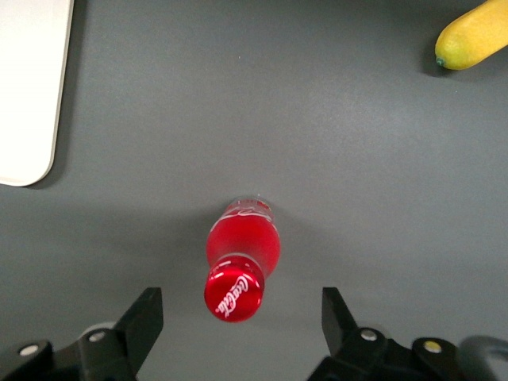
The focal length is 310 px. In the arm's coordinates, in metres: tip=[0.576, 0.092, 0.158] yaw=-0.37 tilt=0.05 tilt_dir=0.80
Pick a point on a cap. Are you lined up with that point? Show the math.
Cap: pixel (235, 282)
Where the gripper would land: (238, 295)
Gap right in the picture: about 0.000 m
Gap up in the picture: about 0.014 m
Picture right, in the arm's axes = (cos(yaw), sin(yaw)) = (cos(-0.37), sin(-0.37)) = (0.932, -0.362)
Picture up, in the arm's axes = (-sin(yaw), cos(yaw)) = (0.362, 0.932)
Move = gap right * picture right + gap up * picture up = 0.000 * (0.932, -0.362) + 0.014 * (0.362, 0.932) = (0.005, 0.013) m
Goal = tip + move = (0.576, 0.092) + (0.005, 0.013) = (0.581, 0.105) m
Length of the move = sqrt(0.005^2 + 0.013^2) = 0.014 m
Lined up (within 0.02 m)? 0.014 < 0.02, so yes
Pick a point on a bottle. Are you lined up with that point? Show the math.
Bottle: pixel (242, 242)
Where the gripper would land: (238, 295)
Gap right in the picture: about 0.002 m
Gap up in the picture: about 0.021 m
Picture right, in the arm's axes = (cos(yaw), sin(yaw)) = (cos(-0.37), sin(-0.37)) = (0.932, -0.362)
Picture up, in the arm's axes = (-sin(yaw), cos(yaw)) = (0.362, 0.932)
Move = gap right * picture right + gap up * picture up = 0.002 * (0.932, -0.362) + 0.021 * (0.362, 0.932) = (0.009, 0.019) m
Goal = tip + move = (0.576, 0.092) + (0.009, 0.019) = (0.585, 0.111) m
Length of the move = sqrt(0.009^2 + 0.019^2) = 0.021 m
Lined up (within 0.02 m)? 0.021 >= 0.02, so no
